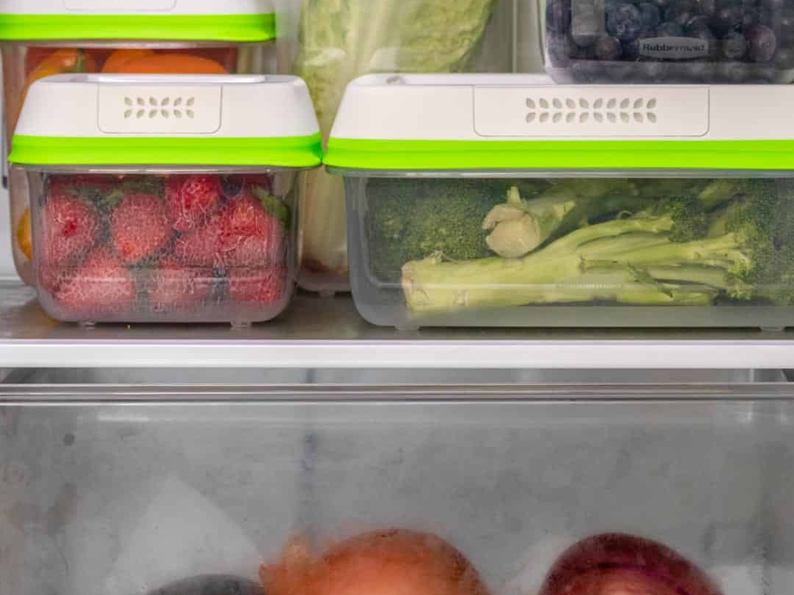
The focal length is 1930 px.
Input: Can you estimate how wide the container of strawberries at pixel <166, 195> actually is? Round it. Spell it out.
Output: sixteen centimetres
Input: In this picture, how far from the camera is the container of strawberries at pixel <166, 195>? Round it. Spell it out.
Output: one hundred eight centimetres
